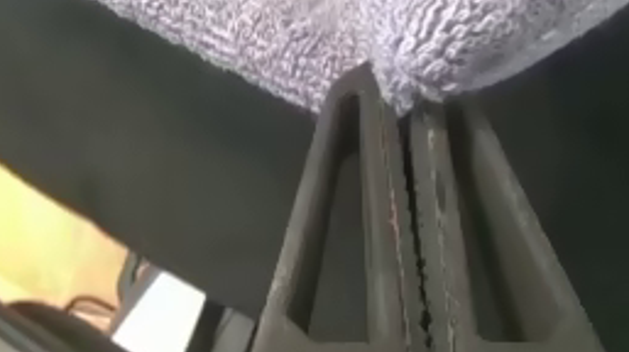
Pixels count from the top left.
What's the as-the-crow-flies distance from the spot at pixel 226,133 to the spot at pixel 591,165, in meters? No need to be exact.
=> 0.15
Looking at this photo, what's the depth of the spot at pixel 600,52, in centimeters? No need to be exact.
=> 27
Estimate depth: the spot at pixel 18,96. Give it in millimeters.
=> 387
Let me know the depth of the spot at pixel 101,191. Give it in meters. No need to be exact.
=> 0.36
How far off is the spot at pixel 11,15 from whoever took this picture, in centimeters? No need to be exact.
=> 39
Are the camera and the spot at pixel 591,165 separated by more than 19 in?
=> no
